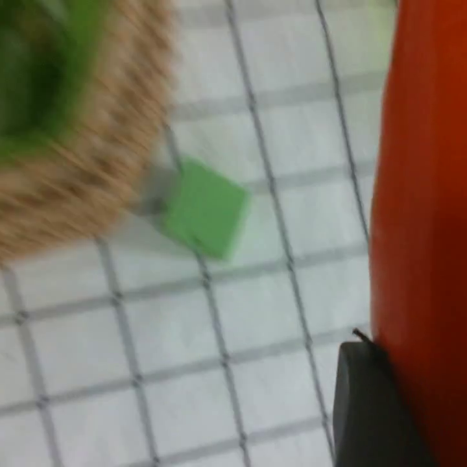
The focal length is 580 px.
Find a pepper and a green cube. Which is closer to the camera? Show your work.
Pepper: pixel (466, 226), depth ~ 8.1 cm
Green cube: pixel (205, 209), depth ~ 27.4 cm
Comparison: 8.1 < 27.4
Closer: pepper
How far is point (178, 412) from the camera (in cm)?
30.7
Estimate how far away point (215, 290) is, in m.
0.311
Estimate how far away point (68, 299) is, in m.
0.297
